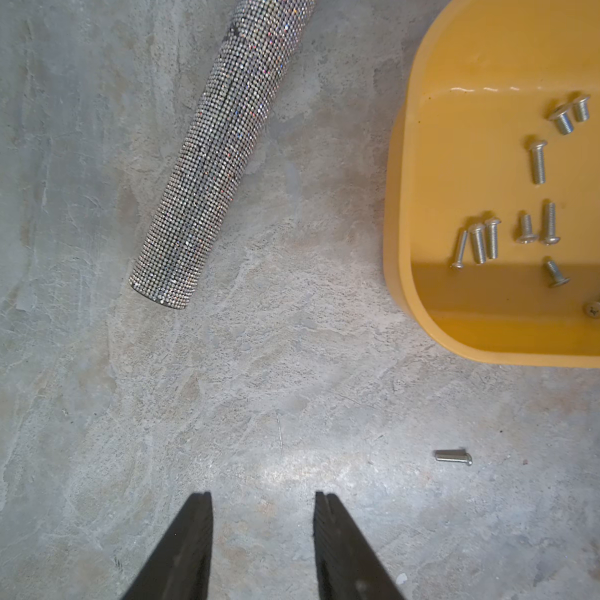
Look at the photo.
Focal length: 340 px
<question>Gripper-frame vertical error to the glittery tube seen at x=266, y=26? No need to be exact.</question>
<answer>The up/down offset of the glittery tube seen at x=266, y=26 from the tool axis, in the gripper frame, is 13 centimeters up.</answer>
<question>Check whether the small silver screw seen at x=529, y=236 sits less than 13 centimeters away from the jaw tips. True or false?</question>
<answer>false</answer>
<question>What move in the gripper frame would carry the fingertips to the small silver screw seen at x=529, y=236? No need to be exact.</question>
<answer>Move 16 centimeters to the right, 3 centimeters up and 14 centimeters forward.</answer>
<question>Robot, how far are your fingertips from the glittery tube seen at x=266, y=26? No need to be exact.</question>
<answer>Close to 20 centimeters.</answer>
